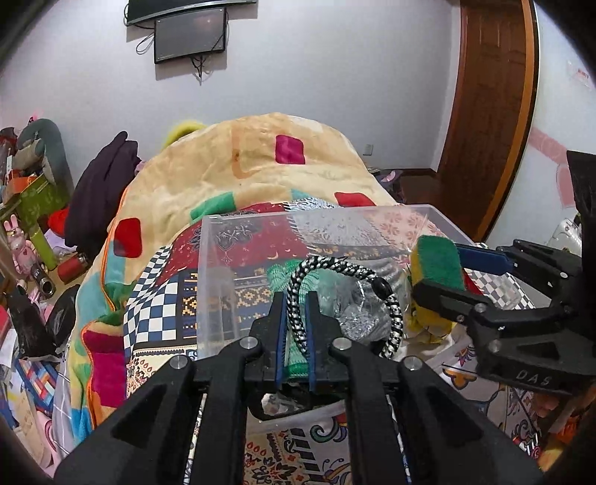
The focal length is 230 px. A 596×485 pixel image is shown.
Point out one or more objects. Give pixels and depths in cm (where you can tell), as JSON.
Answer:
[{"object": "dark garment", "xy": [100, 190]}, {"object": "wooden door", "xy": [488, 111]}, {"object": "green cloth", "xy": [279, 278], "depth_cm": 16.7}, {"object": "clear plastic bin", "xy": [209, 283]}, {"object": "yellow patchwork blanket", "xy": [260, 164], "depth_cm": 55.5}, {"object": "green-and-yellow sponge", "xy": [438, 261], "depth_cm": 13.6}]

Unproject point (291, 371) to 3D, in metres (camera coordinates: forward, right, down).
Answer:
(0.102, -0.003, 0.065)

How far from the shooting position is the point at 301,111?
4.285 ft

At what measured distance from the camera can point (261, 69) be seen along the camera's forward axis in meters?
1.050

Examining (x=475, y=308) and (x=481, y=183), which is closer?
(x=475, y=308)

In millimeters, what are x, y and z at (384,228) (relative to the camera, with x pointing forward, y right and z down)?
(243, 96, -13)

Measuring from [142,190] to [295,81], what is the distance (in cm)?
114.9

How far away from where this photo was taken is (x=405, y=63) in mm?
1213

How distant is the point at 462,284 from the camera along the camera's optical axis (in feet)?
0.395

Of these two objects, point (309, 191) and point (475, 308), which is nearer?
point (475, 308)

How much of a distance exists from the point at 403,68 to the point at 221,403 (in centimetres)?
198.8

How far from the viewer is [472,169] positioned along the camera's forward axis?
148.4 centimetres

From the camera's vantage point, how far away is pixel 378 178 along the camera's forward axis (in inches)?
52.38

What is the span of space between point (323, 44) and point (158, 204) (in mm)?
1353

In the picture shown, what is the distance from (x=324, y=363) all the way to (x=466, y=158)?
2208mm

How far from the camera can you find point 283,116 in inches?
24.64

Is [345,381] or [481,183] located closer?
[345,381]

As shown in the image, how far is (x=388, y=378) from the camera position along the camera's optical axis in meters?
0.062
